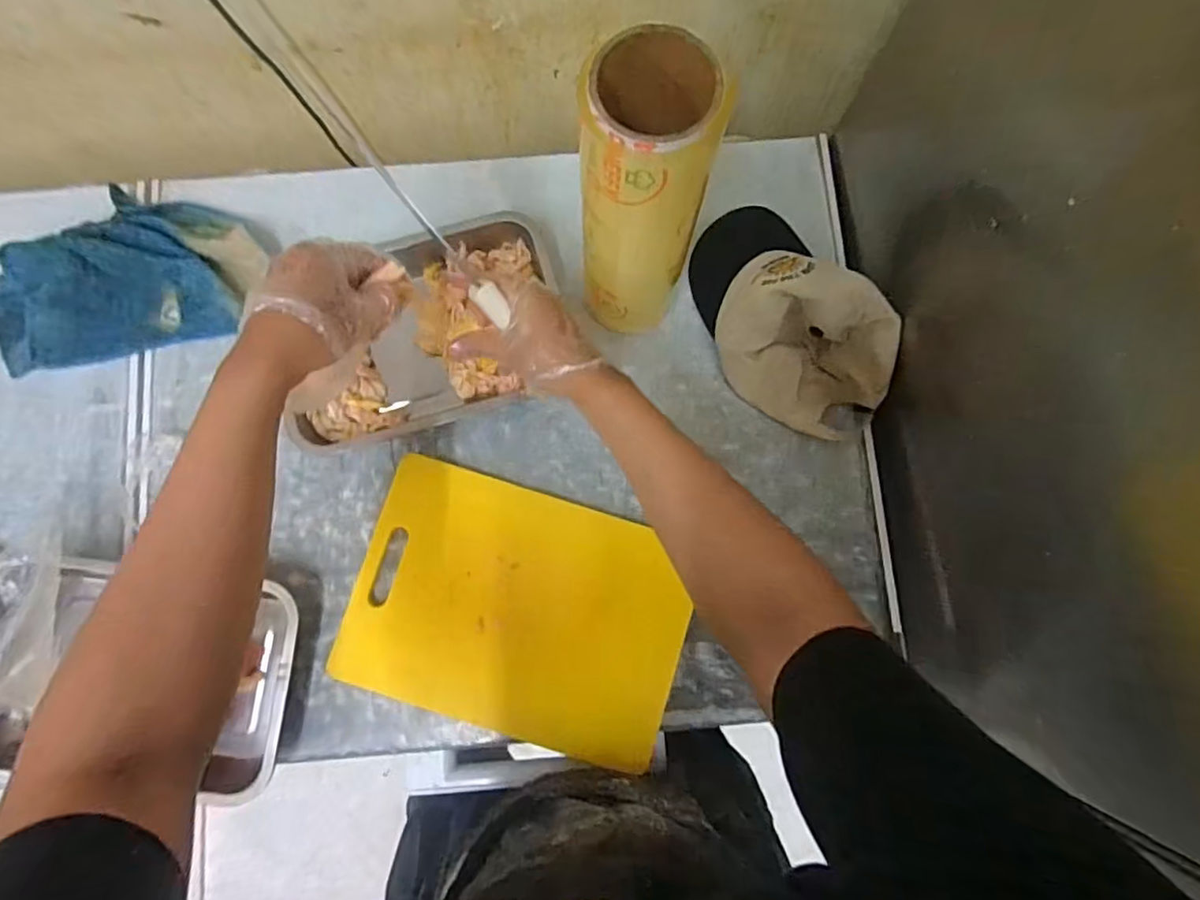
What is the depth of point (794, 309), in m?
0.59
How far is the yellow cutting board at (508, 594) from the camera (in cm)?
61.0
